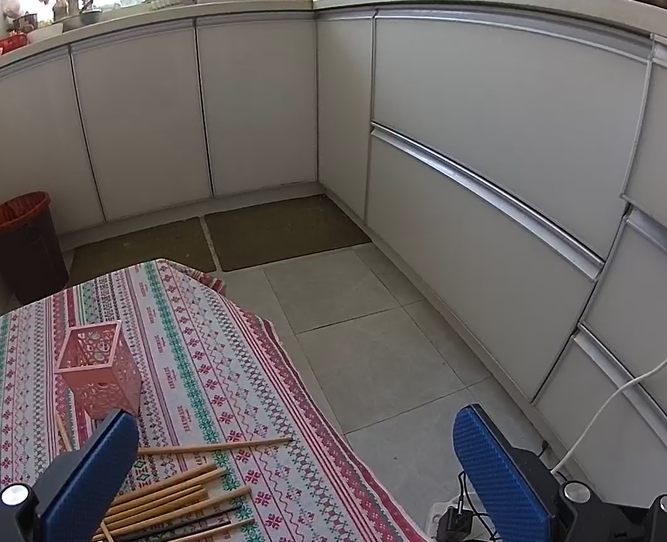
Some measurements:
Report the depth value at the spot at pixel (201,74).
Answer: Approx. 1090 mm
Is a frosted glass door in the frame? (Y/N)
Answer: N
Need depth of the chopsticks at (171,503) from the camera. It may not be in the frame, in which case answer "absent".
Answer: Approx. 326 mm
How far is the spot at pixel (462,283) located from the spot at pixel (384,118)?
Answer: Approx. 461 mm
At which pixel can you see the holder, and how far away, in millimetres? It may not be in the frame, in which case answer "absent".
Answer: (100,370), 358 mm
